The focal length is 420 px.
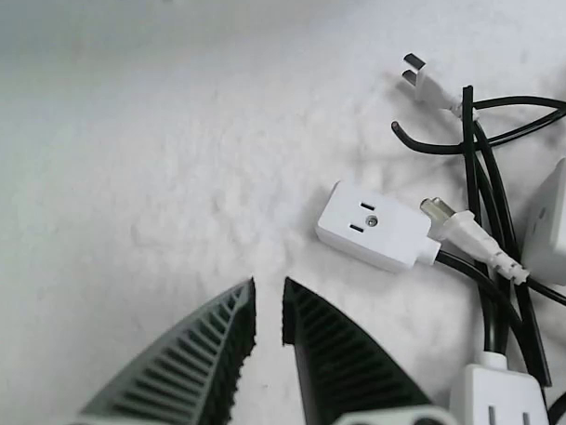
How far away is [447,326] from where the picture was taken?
0.624 ft

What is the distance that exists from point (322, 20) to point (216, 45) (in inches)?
3.02

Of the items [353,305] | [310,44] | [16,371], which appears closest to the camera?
[353,305]

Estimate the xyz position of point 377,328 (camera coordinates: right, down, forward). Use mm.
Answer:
(44, 54, 196)

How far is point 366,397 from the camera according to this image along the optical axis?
0.085 m

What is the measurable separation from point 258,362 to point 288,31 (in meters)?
0.216

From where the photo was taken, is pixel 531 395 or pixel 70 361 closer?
pixel 531 395

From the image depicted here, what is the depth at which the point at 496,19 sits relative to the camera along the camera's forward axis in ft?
0.837

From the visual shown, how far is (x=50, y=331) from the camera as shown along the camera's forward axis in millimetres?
232

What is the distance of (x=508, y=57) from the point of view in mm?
242

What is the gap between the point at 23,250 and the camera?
10.20 inches

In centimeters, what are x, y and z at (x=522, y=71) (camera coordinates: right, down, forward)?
(13.4, -7.9, 23.6)

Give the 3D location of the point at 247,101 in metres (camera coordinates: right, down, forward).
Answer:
(-0.023, -0.072, 0.271)

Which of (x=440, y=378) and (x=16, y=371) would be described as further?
(x=16, y=371)

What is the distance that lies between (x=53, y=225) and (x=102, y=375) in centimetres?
10.3

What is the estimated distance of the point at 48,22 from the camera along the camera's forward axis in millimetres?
356

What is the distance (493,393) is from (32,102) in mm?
345

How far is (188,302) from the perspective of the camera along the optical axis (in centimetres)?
22.1

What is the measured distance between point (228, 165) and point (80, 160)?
106 mm

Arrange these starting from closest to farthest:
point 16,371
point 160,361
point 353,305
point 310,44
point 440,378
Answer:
point 160,361, point 440,378, point 353,305, point 16,371, point 310,44

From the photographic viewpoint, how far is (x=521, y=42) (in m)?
0.244

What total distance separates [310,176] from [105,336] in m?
0.141
